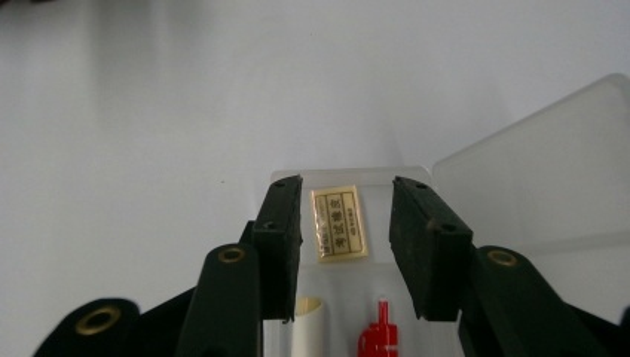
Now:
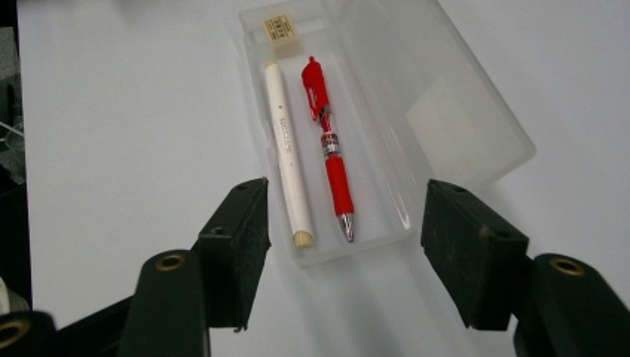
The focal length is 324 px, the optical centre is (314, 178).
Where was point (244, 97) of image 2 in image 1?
hidden
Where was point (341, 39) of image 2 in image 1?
hidden
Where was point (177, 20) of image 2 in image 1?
[175, 125]
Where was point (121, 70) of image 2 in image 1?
[67, 215]
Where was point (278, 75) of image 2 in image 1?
[317, 330]
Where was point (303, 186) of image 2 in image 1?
out of view
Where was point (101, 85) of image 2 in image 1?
[32, 239]
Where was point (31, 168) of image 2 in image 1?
out of view
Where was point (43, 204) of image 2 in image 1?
out of view
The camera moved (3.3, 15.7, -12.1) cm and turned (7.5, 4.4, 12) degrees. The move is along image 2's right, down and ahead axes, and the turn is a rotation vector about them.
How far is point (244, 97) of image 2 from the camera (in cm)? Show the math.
Same point in image 1: hidden, so can't triangulate
Depth ≈ 24.9 cm
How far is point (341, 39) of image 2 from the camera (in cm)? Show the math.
Same point in image 1: hidden, so can't triangulate
Depth ≈ 27.1 cm
